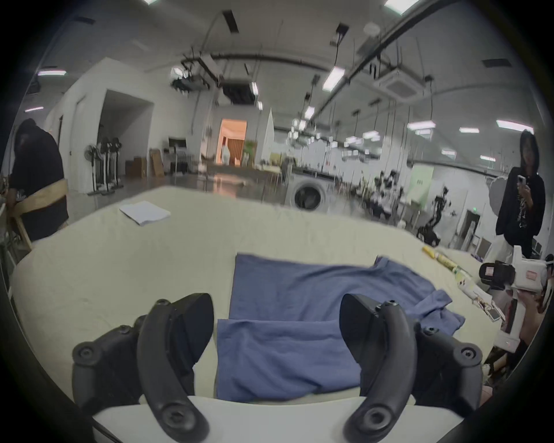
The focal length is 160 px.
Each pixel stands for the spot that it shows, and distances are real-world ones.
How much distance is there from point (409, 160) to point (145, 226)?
28.711ft

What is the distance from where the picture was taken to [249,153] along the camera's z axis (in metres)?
1.73

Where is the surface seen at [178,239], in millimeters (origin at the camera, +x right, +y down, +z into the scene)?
(-300, 54, 434)

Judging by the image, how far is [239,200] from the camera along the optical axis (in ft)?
3.24

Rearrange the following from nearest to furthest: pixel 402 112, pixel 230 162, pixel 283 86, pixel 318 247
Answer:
pixel 318 247, pixel 230 162, pixel 402 112, pixel 283 86

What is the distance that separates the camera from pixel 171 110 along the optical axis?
3949 mm

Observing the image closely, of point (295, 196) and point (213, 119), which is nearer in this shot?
point (295, 196)

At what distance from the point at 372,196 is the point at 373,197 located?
193mm

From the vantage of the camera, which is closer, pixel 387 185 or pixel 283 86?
pixel 387 185

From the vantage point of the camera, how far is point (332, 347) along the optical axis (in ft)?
0.73

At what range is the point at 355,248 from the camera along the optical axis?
25.11 inches

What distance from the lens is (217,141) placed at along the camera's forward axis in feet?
20.13

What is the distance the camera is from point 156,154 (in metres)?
3.96

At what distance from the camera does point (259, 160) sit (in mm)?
6454

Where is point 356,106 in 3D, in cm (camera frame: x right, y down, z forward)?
(433.7, -631.6, 680.0)

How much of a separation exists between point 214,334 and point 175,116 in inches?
261.70

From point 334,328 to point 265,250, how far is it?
30.6 centimetres

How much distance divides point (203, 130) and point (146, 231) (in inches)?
257.31

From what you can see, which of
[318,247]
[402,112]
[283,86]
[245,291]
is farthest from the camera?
[283,86]

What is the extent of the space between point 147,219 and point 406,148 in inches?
342.01

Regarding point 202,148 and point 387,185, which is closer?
point 387,185

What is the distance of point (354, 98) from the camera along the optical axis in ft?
20.49

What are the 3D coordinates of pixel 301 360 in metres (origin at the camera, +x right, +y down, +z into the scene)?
(0.039, 0.219, 0.196)
